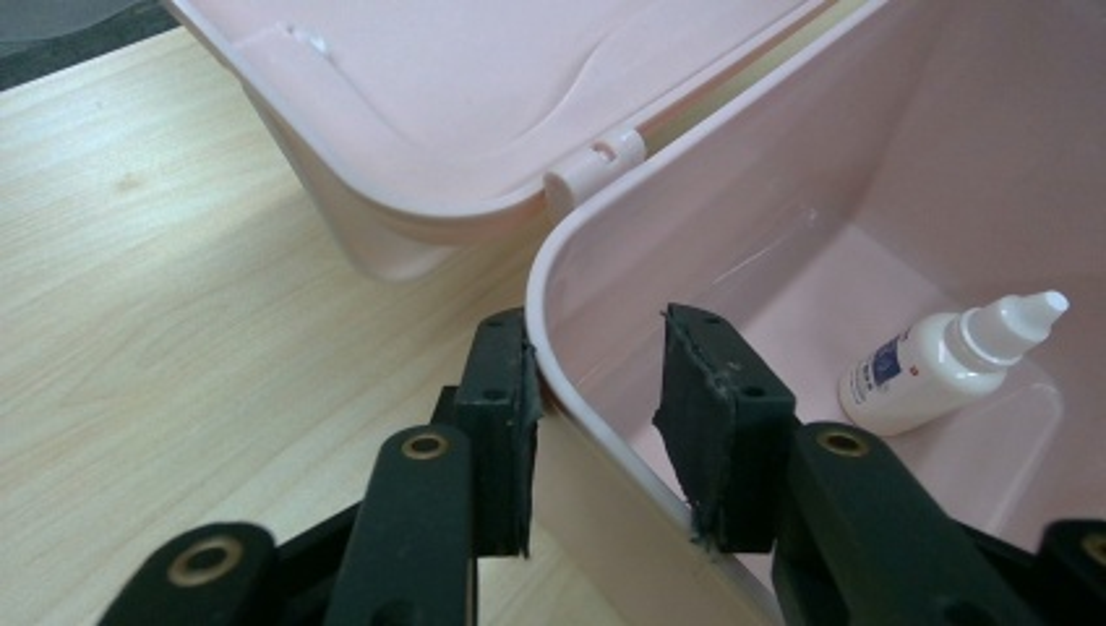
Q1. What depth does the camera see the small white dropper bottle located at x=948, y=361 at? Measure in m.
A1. Looks like 0.18 metres.

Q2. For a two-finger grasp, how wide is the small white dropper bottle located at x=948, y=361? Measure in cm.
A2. 3 centimetres

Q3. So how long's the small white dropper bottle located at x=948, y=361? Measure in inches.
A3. About 3 inches.

